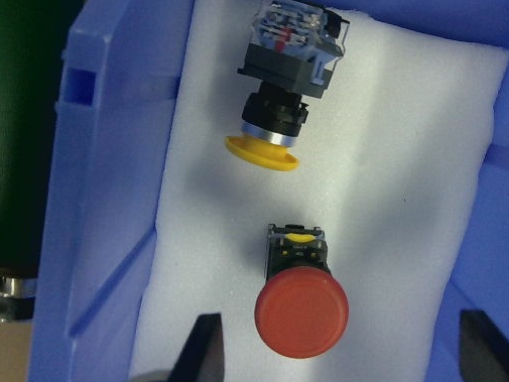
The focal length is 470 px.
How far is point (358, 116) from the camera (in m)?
0.255
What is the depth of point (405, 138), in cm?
25.9
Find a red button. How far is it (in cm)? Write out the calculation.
Position in the image: (300, 306)
Edges: (281, 353), (322, 271)
Size in the image = sqrt((322 - 281)^2 + (353 - 271)^2) = 92 px
Real size ≈ 3.7 cm
Depth = focal length * real size / size in the image = 470 * 3.7 / 92 = 18.9 cm
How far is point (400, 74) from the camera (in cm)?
25.3
